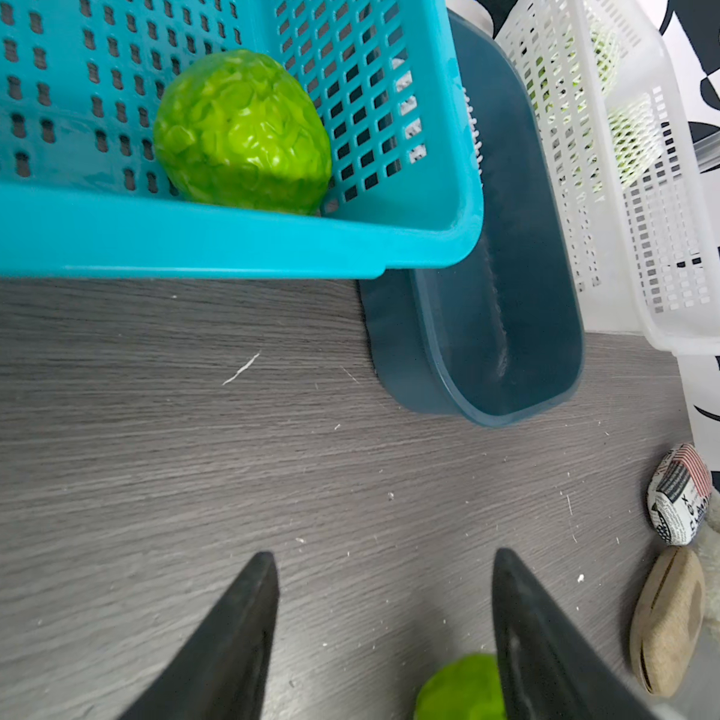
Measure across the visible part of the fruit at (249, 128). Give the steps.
Physical span: about 6.9 cm
Edge pixels: (155, 119), (328, 137)
Apparent span = sqrt((328 - 155)^2 + (137 - 119)^2) = 174 px
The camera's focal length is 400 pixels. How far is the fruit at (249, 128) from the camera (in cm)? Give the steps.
Distance = focal length * physical span / apparent span = 400 * 6.9 / 174 = 15.9 cm
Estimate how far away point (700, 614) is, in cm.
40.5
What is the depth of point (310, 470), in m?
0.213
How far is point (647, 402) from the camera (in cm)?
51.8
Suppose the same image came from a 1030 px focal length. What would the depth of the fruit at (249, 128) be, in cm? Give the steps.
Distance = focal length * physical span / apparent span = 1030 * 6.9 / 174 = 40.8 cm
